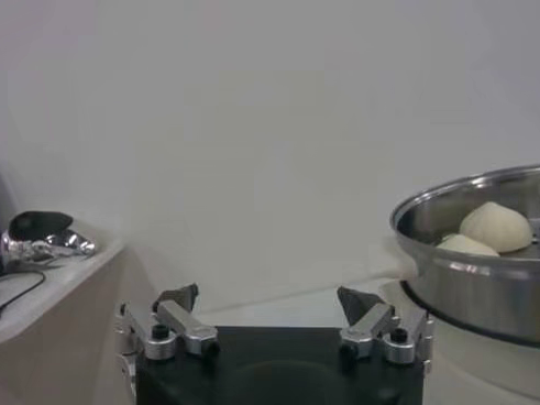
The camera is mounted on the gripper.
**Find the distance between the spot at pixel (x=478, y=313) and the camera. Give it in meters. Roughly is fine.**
I'd estimate 0.30 meters.

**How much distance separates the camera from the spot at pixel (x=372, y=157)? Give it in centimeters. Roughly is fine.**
Its depth is about 71 centimeters.

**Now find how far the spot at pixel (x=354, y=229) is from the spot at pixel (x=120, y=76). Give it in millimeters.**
Around 551 millimeters.

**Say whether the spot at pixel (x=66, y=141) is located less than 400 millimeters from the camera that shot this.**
no

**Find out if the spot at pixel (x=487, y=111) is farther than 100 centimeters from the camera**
no

